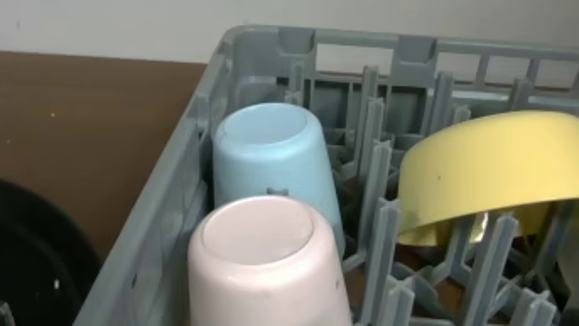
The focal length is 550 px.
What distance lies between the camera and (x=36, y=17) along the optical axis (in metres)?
0.607

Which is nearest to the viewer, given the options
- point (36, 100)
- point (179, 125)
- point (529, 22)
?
point (179, 125)

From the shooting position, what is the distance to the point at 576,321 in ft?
0.298

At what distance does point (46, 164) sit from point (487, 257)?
339 millimetres

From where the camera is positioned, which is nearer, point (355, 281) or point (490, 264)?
point (490, 264)

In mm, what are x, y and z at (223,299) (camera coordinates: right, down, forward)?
(-24, 49, 198)

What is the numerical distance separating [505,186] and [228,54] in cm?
23.4

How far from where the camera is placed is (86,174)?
427 mm

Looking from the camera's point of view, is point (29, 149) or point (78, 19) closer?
point (29, 149)

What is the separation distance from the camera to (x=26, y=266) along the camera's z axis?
0.331 m

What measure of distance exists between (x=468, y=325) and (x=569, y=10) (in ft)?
1.396

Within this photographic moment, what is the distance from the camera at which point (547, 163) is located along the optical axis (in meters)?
0.248

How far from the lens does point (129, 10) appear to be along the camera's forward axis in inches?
23.51

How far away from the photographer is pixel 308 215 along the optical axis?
21.7 cm

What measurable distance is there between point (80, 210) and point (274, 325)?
242mm

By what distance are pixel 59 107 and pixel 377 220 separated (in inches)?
14.92

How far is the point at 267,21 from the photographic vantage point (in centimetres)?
59.5

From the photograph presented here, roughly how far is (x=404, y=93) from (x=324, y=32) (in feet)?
0.272

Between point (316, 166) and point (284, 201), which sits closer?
point (284, 201)

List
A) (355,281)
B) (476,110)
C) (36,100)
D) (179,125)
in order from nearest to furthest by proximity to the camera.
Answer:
1. (179,125)
2. (355,281)
3. (476,110)
4. (36,100)

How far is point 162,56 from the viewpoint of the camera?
62.3 centimetres

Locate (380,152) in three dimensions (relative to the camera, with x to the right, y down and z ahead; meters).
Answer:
(0.049, -0.006, 0.299)

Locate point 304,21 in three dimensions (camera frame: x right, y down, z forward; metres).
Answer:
(0.016, -0.156, 0.594)
